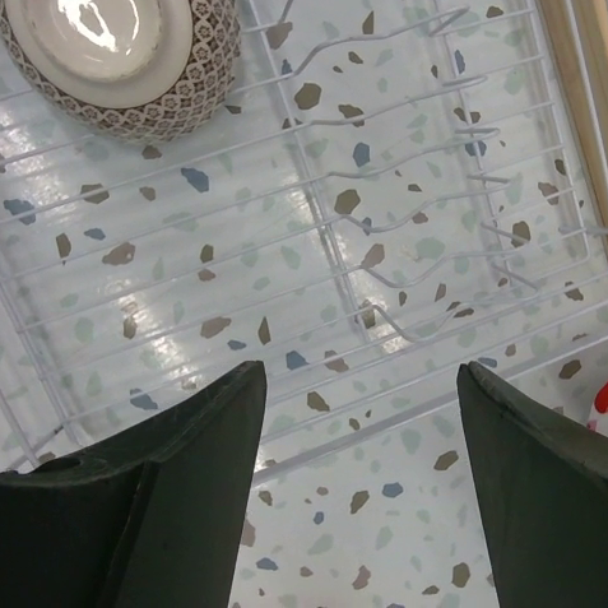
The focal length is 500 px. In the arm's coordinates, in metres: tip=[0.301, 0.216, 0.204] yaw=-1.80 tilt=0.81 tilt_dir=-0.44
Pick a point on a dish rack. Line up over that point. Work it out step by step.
Dish rack: pixel (377, 222)
Spot straight below the gripper: (299, 309)
Gap right in the picture ≈ 0.054 m
Gap up in the picture ≈ 0.059 m
Picture right, in the arm's axes = (cos(yaw), sin(yaw)) = (cos(-1.80), sin(-1.80)) = (-0.227, -0.974)
Picture up, in the arm's axes = (-sin(yaw), cos(yaw)) = (0.974, -0.227)
Move = gap right × picture right + gap up × picture up = 0.054 × (-0.227, -0.974) + 0.059 × (0.974, -0.227) = (0.045, -0.066) m
Goal = tip + move = (0.301, 0.216) + (0.045, -0.066) = (0.346, 0.150) m
Length of the move = √(0.045² + (-0.066)²) = 0.080 m
Lined up to begin with (within 0.02 m)? 0.080 ≥ 0.02, so no
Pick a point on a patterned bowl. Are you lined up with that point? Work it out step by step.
Patterned bowl: pixel (138, 66)
Spot straight below the gripper: (299, 309)
Gap right in the picture ≈ -0.079 m
Gap up in the picture ≈ 0.117 m
Picture right, in the arm's axes = (cos(yaw), sin(yaw)) = (cos(-1.80), sin(-1.80)) = (-0.227, -0.974)
Picture up, in the arm's axes = (-sin(yaw), cos(yaw)) = (0.974, -0.227)
Move = gap right × picture right + gap up × picture up = -0.079 × (-0.227, -0.974) + 0.117 × (0.974, -0.227) = (0.132, 0.050) m
Goal = tip + move = (0.301, 0.216) + (0.132, 0.050) = (0.433, 0.266) m
Length of the move = √(0.132² + 0.050²) = 0.141 m
Lined up (within 0.02 m)? 0.141 ≥ 0.02, so no
